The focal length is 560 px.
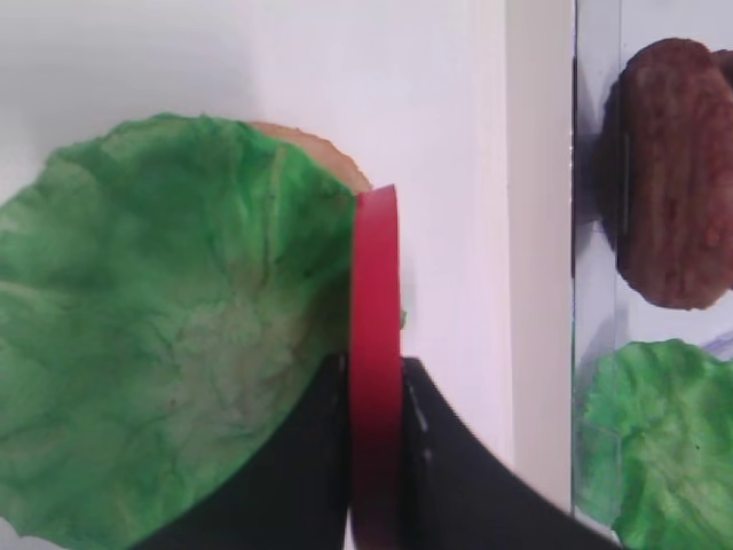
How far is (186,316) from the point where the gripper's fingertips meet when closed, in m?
0.05

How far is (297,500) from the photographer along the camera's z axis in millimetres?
68

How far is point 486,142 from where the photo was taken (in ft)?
0.67

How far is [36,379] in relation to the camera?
0.12 m

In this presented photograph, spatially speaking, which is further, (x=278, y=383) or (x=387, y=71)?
(x=387, y=71)

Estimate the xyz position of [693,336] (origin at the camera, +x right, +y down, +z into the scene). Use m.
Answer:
(0.183, 0.049, 0.318)

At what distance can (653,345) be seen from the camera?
0.821 feet

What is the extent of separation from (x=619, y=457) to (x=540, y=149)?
153 mm

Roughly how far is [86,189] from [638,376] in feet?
0.78

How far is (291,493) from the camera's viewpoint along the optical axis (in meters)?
0.07

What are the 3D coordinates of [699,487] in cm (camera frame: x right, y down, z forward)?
(14.1, 10.1, 24.0)

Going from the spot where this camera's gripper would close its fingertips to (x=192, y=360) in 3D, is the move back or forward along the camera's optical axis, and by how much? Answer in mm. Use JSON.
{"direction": "forward", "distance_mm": 21}

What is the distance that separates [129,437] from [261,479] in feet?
0.26

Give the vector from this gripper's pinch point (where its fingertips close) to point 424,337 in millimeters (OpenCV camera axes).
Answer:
(20, 4, 83)

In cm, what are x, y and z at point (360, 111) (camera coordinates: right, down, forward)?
(-0.2, -4.3, 17.5)

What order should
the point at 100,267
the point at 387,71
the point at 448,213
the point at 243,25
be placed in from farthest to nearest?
the point at 448,213, the point at 387,71, the point at 243,25, the point at 100,267

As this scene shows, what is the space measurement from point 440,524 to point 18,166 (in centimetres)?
12.3

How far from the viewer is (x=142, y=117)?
14.2 cm

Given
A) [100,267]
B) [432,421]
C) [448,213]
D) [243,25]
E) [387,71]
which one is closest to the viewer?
[432,421]

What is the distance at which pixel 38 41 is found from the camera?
5.11 inches

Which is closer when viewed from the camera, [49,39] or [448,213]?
[49,39]

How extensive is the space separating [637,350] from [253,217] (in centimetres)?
19.4

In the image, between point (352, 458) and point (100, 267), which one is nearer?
point (352, 458)

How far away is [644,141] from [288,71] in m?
0.12

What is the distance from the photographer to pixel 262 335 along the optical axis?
5.95 inches

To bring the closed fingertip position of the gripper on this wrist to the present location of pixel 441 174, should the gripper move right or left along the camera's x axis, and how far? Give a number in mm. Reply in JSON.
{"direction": "right", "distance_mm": 25}

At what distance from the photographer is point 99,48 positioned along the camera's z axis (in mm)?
136
